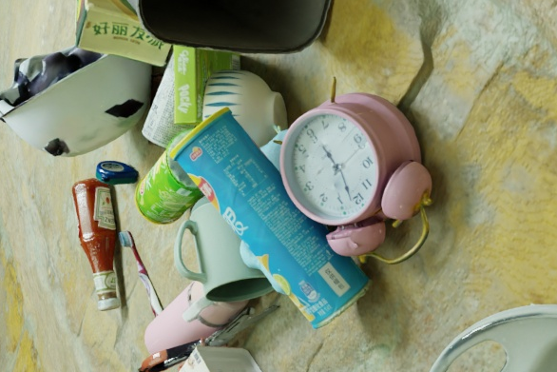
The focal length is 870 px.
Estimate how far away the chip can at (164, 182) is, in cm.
103.4
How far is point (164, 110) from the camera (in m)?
1.127
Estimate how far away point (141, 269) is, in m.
1.258
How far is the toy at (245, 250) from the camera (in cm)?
85.8
